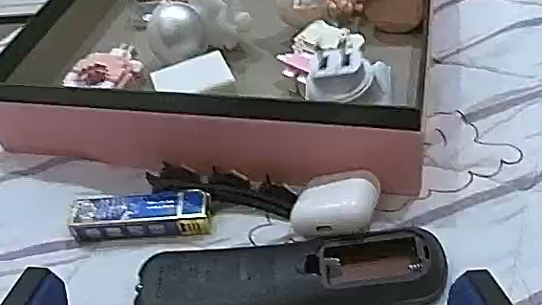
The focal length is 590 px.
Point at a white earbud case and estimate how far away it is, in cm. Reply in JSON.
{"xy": [335, 202], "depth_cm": 28.9}
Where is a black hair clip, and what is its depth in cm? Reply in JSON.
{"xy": [221, 185], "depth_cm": 33.2}
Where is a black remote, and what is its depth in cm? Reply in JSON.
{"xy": [288, 276], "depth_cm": 27.3}
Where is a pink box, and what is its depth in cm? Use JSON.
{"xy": [204, 135], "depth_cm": 32.7}
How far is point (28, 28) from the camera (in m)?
0.411
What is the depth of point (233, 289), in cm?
27.3
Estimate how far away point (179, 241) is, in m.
0.315
